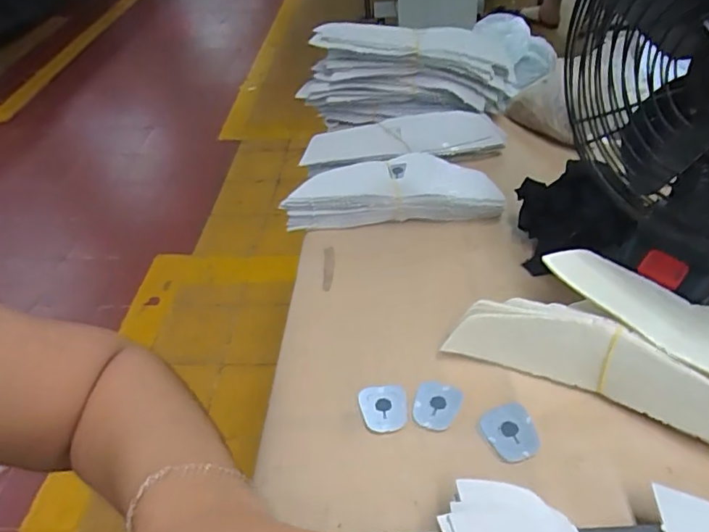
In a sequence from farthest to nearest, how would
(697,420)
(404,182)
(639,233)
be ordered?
1. (404,182)
2. (639,233)
3. (697,420)

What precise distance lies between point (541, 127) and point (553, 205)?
0.17 m

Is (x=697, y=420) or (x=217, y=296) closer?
(x=697, y=420)

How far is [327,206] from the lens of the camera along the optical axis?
0.51 meters

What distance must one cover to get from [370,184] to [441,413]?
0.23 meters

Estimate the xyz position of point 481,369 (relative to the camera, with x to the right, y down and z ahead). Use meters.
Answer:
(0.094, 0.077, 0.393)

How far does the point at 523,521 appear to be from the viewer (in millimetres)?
268

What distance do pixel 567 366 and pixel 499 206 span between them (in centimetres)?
18.1

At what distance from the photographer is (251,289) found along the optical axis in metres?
1.53

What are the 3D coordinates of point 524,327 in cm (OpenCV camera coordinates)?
(12.0, 4.3, 37.3)

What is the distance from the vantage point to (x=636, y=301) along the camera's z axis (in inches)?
14.30

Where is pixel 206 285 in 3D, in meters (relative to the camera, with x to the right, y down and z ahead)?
(-0.421, 0.054, 1.549)

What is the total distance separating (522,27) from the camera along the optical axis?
2.117 feet

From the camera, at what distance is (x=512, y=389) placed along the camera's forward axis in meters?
0.38

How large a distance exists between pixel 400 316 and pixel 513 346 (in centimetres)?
10.1

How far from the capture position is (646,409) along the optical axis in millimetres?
350

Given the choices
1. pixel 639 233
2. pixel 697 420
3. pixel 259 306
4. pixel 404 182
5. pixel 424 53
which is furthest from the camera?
pixel 259 306

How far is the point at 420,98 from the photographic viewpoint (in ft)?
2.02

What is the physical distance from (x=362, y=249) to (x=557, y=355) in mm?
206

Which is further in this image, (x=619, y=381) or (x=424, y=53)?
(x=424, y=53)

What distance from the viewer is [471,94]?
1.969 feet

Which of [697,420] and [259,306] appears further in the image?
[259,306]

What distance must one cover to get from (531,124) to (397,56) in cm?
17.3
